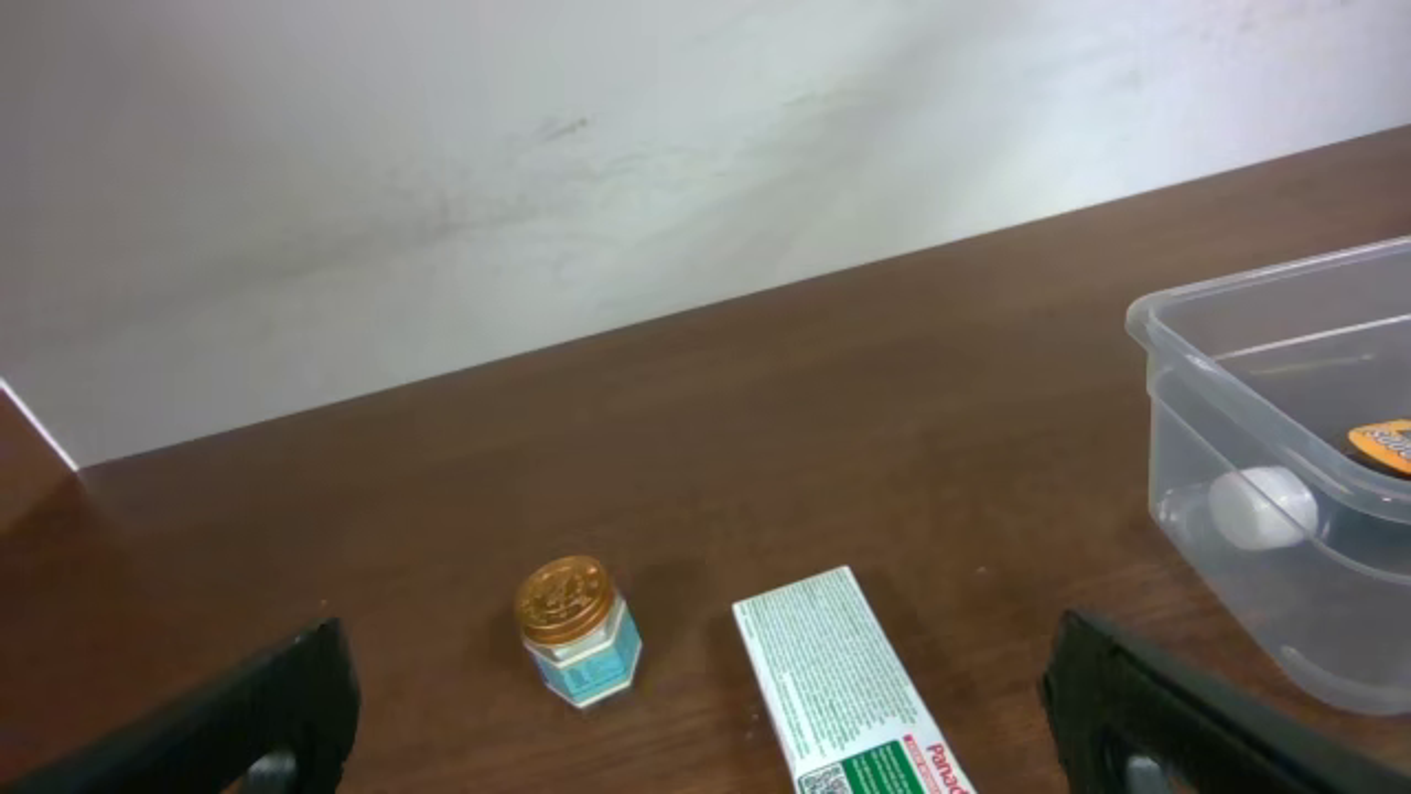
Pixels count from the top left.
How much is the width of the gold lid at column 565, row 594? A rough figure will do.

4 centimeters

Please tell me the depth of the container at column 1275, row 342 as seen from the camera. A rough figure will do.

28 centimeters

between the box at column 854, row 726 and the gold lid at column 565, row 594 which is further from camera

The gold lid

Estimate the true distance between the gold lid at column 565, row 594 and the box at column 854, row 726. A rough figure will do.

12 centimeters

